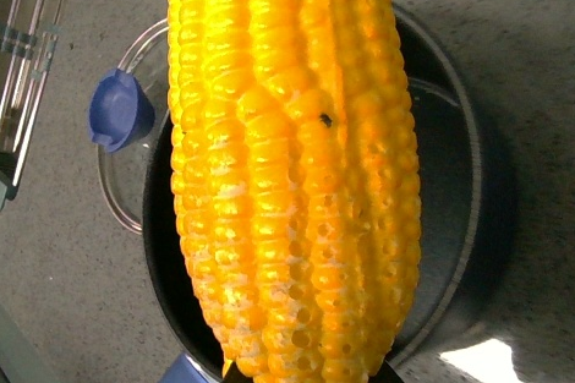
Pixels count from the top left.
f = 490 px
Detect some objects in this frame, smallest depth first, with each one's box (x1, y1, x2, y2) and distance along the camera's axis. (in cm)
1. blue plastic scoop: [88, 69, 155, 153]; 33.4 cm
2. glass pot lid: [98, 20, 169, 234]; 40.5 cm

